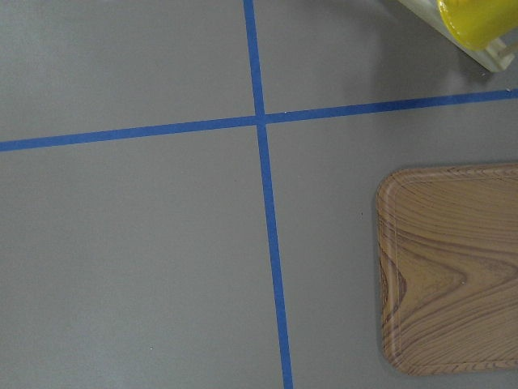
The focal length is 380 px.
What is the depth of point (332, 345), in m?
0.41
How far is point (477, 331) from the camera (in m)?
0.40
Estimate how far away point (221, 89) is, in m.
0.40
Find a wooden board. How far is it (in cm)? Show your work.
Pixel: (453, 271)
Endpoints: (446, 167), (453, 372)
Apparent size = √((453 - 446)² + (372 - 167)²) = 205 px
Physical size ≈ 22.0 cm
Depth = focal length × physical size / apparent size = 380 × 22.0 / 205 = 40.8 cm
